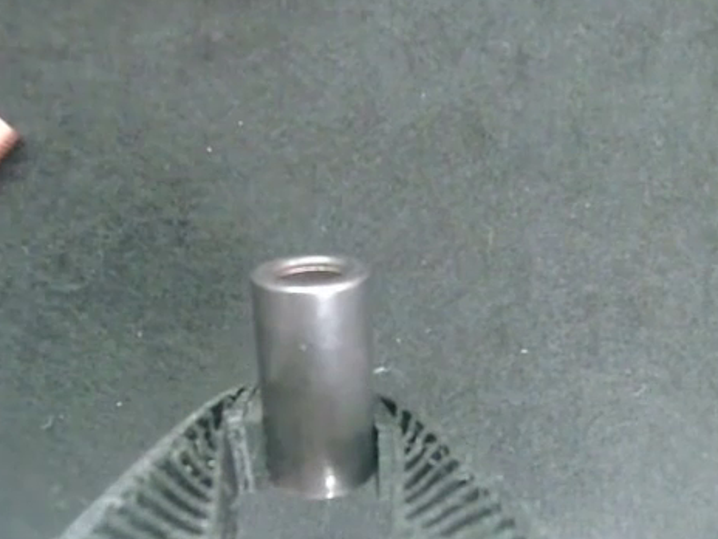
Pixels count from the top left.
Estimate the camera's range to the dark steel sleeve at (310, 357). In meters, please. 0.111 meters
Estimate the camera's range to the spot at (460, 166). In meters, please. 0.189 meters
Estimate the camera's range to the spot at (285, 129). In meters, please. 0.190 meters
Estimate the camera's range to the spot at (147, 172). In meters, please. 0.189 meters
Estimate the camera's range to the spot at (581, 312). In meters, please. 0.187 meters
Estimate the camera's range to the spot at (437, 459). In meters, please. 0.107 meters
